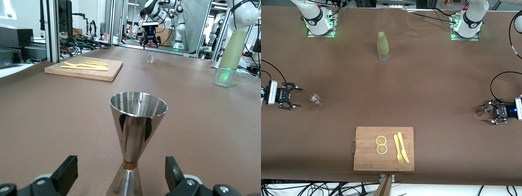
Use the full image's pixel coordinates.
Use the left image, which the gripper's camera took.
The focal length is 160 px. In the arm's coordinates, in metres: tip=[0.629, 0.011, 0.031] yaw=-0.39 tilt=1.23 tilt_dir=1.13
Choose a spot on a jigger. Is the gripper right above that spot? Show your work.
Jigger: at (137, 134)
Spot straight below the gripper: (121, 159)
Gap right in the picture ≈ 0.009 m
Gap up in the picture ≈ -0.025 m, after correcting for the viewing angle (in raw pixels, the point is above the landing spot)
Picture right, in the arm's axes = (cos(yaw), sin(yaw)) = (cos(-0.39), sin(-0.39)) = (0.925, -0.380)
Picture up, in the arm's axes = (-sin(yaw), cos(yaw)) = (0.380, 0.925)
Move = gap right × picture right + gap up × picture up = 0.009 × (0.925, -0.380) + (-0.025) × (0.380, 0.925) = (-0.001, -0.027) m
Goal = tip + move = (0.629, 0.011) + (-0.001, -0.027) = (0.628, -0.016) m
Length of the move = √((-0.001)² + (-0.027)²) = 0.027 m
Lined up (within 0.02 m)? 0.027 ≥ 0.02, so no
